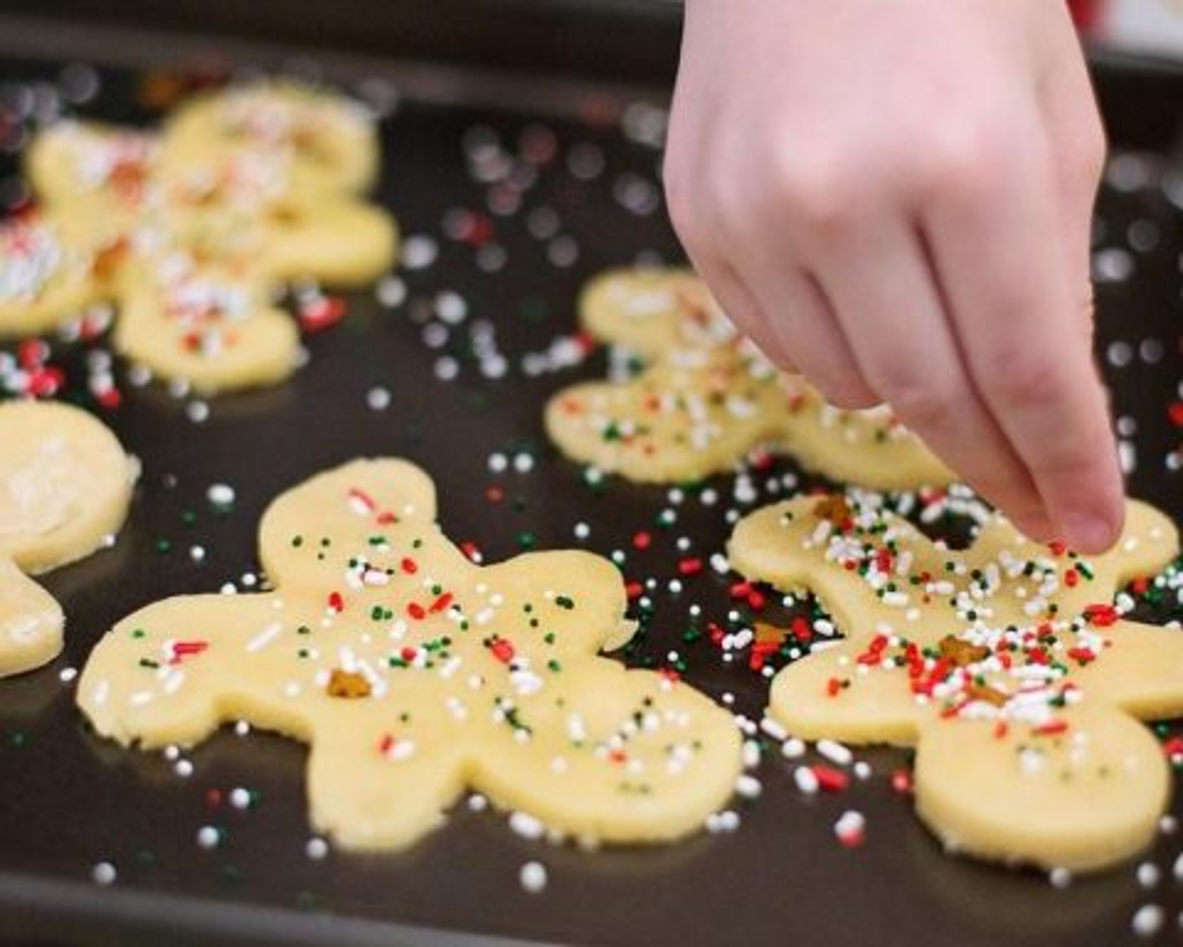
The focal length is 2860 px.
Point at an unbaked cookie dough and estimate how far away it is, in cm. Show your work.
Pixel: (425, 676)
Edges: (119, 622), (740, 755)
Size in pixels = √((740 − 119)² + (755 − 622)²) = 635 px
True size ≈ 8.8 cm
Distance from the camera = focal length × true size ÷ size in pixels = 2860 × 8.8 ÷ 635 = 39.6 cm
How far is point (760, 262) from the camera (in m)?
0.370
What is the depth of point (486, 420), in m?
0.461
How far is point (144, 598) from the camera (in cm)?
41.8
